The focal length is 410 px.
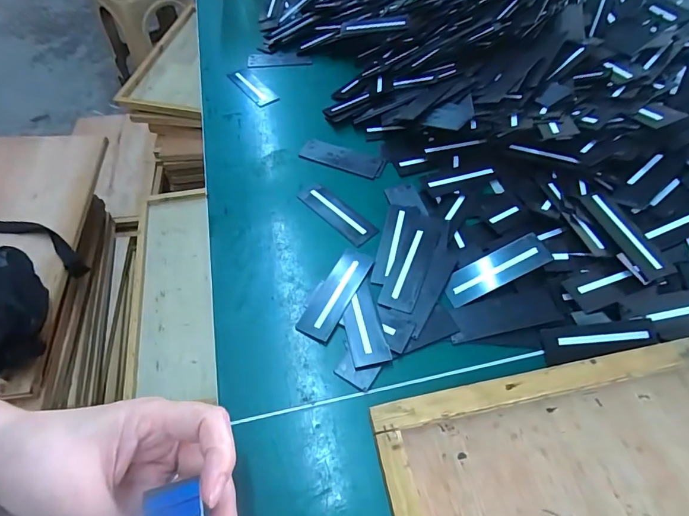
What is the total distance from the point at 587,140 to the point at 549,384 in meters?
0.24

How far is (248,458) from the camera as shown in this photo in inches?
11.29

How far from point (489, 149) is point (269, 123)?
25.7 cm

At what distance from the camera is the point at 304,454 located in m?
0.29

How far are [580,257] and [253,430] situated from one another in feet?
0.99

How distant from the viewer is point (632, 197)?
1.251ft

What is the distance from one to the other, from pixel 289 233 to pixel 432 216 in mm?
142

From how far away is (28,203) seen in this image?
80.2 cm

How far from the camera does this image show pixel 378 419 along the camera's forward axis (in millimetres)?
286

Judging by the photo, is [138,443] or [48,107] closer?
[138,443]

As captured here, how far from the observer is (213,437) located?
21.1 cm

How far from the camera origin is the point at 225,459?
206 millimetres

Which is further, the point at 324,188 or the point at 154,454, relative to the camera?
the point at 324,188

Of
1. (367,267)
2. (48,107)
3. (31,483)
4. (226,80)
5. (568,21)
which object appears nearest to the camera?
(31,483)

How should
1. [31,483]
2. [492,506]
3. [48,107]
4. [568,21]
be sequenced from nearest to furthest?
[31,483]
[492,506]
[568,21]
[48,107]

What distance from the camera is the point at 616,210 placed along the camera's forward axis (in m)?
0.38

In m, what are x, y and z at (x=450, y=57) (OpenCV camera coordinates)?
(0.126, -0.240, 0.490)

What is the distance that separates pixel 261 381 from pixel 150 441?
108mm

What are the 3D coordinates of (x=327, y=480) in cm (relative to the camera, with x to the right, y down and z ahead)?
(-1.2, 15.2, 28.1)

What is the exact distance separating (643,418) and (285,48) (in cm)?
58.5

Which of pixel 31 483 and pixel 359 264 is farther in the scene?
pixel 359 264

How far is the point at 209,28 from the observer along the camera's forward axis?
0.71 metres

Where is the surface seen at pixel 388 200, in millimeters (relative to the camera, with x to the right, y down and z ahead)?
(44, -59, 419)
